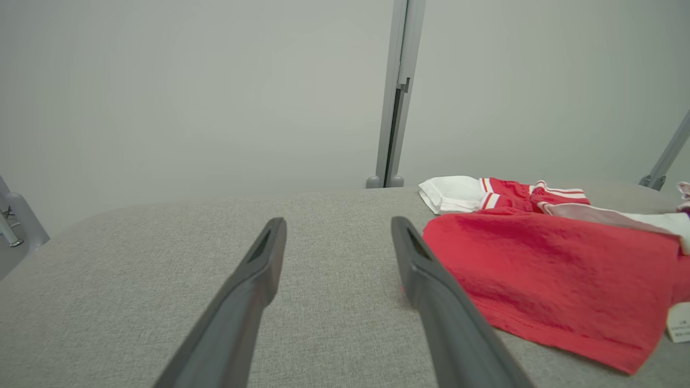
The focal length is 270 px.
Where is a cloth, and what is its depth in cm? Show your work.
Pixel: (568, 281)
Edge pixels: (542, 343), (563, 218)
Size in pixels = √((563 − 542)² + (343 − 218)²) = 127 px
Physical size ≈ 10.9 cm
Distance from the camera = focal length × physical size / size in pixels = 270 × 10.9 / 127 = 23.2 cm
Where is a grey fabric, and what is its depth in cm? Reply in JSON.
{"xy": [106, 295], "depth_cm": 23.5}
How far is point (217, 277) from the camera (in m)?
0.252
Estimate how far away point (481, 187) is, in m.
0.399
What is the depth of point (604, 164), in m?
0.876
